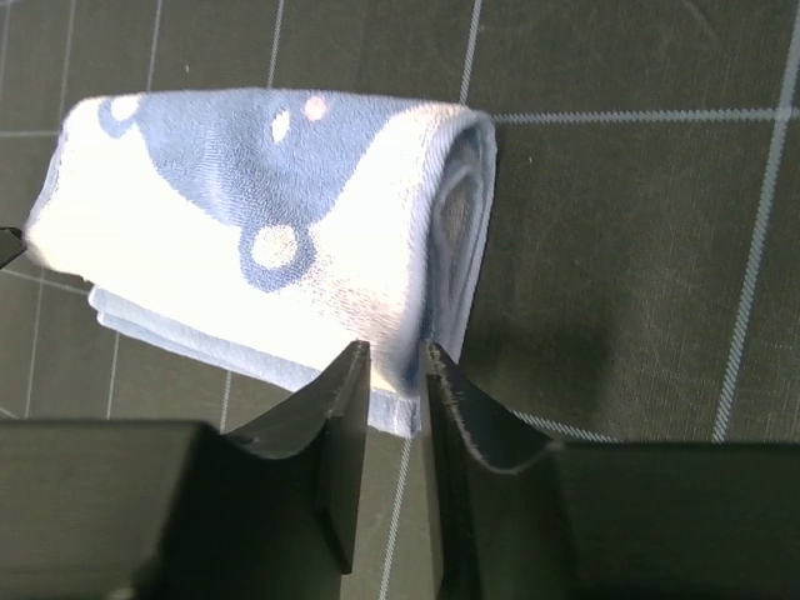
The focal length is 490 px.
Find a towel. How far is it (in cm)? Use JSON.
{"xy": [290, 224], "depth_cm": 19.5}
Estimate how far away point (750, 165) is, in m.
0.146
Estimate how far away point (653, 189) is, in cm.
15.9
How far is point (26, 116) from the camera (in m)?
0.377
